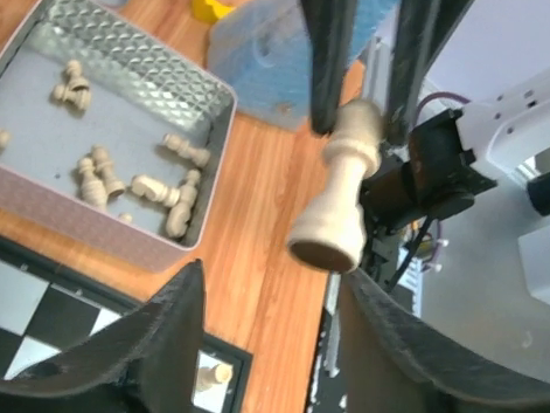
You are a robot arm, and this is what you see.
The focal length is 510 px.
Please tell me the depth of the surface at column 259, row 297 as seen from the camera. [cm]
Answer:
About 44.4 centimetres.
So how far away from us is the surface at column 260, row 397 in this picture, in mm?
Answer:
It's 404 millimetres away.
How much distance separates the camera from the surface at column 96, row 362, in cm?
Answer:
It's about 7.7 centimetres away.
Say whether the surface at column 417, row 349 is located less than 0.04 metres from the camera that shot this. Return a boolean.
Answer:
False
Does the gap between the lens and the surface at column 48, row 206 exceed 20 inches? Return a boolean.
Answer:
False
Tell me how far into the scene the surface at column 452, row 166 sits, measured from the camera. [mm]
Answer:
Somewhere near 464 millimetres.
